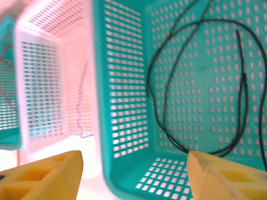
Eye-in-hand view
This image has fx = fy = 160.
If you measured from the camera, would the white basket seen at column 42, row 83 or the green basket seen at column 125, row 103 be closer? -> The green basket
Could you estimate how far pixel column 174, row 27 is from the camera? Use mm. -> About 280 millimetres
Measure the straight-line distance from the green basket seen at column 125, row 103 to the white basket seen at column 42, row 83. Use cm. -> About 27.8 centimetres
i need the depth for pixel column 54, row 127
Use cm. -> About 43.4 centimetres
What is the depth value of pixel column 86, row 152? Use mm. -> About 417 millimetres
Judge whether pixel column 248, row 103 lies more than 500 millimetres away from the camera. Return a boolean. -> False
